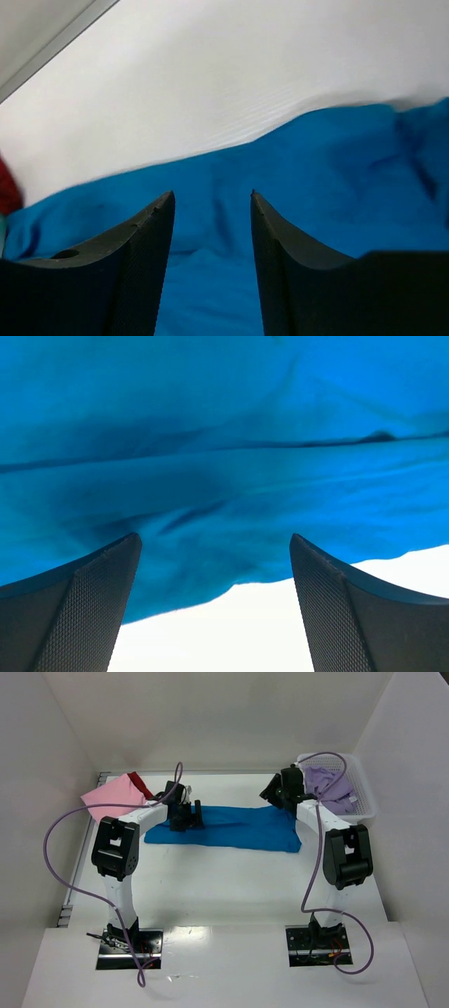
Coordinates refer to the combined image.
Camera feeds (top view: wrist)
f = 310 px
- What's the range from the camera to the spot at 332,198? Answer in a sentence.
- Seen from the camera, the spot at 332,198 lies at a depth of 230 mm.
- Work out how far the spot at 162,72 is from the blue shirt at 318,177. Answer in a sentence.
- The spot at 162,72 and the blue shirt at 318,177 sit about 194 mm from each other.
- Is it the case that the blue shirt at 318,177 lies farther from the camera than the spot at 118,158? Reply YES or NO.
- NO.
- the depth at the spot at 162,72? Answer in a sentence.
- The camera's distance to the spot at 162,72 comes out to 319 mm.
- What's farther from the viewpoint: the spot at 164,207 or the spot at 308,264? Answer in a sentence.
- Given the spot at 164,207 and the spot at 308,264, the farther one from the lens is the spot at 164,207.
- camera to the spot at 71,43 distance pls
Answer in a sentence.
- The range from the camera to the spot at 71,43 is 400 mm.
